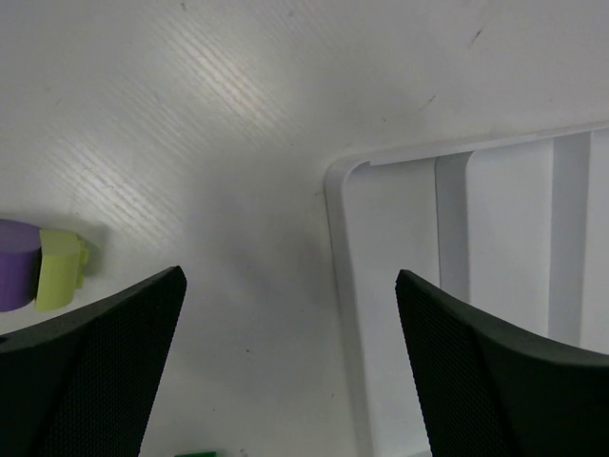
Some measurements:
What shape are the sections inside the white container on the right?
They look like long, straight-sided rectangles.
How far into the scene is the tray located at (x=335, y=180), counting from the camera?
about 23.9 cm
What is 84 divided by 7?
It's 12.
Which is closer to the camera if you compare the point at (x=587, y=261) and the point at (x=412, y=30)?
the point at (x=412, y=30)
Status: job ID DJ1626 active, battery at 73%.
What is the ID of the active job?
The active job's ID is DJ1626.
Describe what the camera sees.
A pale, slightly scuffed surface fills most of the view, with a white divided container on the right. A purple and yellow-green object sits at the left edge, and a bit of something green shows at the bottom. Two dark gripper fingers reach in from the lower corners.
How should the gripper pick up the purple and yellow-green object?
Grip it gently by opposite sides.
